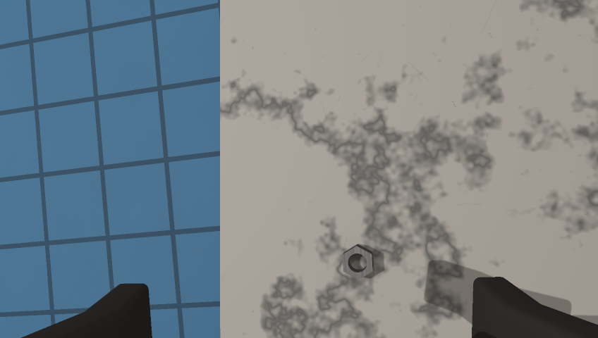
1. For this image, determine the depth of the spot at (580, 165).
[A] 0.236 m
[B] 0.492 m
A
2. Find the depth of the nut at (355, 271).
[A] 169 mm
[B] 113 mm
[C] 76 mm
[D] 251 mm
D
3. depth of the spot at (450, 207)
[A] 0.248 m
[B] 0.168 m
A
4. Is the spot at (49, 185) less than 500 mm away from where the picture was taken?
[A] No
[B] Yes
B
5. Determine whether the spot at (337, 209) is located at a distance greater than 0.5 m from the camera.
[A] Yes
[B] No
B
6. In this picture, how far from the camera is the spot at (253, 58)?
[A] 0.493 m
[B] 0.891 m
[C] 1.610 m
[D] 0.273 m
D
